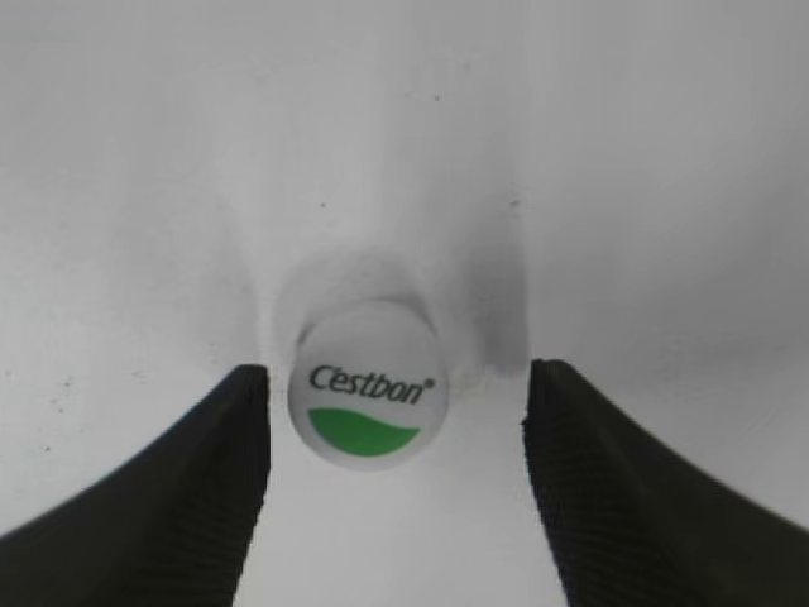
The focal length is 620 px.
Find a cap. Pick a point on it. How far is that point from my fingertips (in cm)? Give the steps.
Where the fingertips would meet: at (401, 410), depth ≈ 12.1 cm
Cap: at (364, 398), depth ≈ 10.8 cm
Ahead = object depth − fingertip depth = 10.8 − 12.1 = -1.3 cm
Right of the fingertips ≈ -0.6 cm
Down from the fingertips ≈ -0.5 cm
Straight-line distance = √(ahead² + right² + down²) = √((-1.3)² + (-0.6)² + (-0.5)²) = 1.5 cm
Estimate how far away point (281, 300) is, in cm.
11.5
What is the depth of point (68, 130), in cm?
10.7
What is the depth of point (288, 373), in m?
0.119
